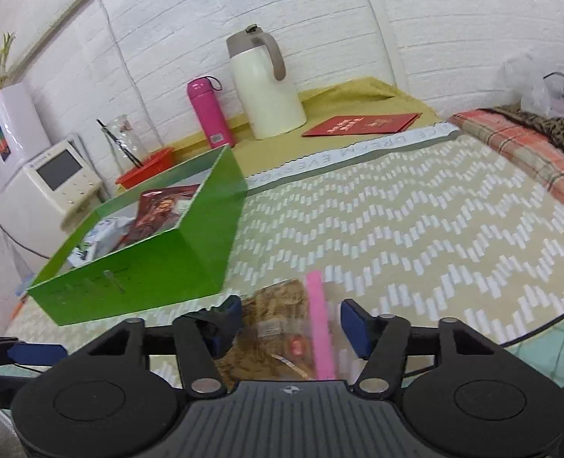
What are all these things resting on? A table with a patterned cloth
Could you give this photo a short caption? A gripper reaches for a packet on a cluttered table.
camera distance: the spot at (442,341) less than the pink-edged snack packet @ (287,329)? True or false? True.
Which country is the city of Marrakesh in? Marrakesh is in Morocco.
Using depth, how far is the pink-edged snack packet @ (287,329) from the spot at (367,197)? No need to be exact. 7 in.
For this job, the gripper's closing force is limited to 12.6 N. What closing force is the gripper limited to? The closing force is limited to 12.6 N.
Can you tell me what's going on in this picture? A black gripper is positioned around a brown packet with a pink edge on a covered table, with a green box of packets, a pink flask and a pale jug beyond it.
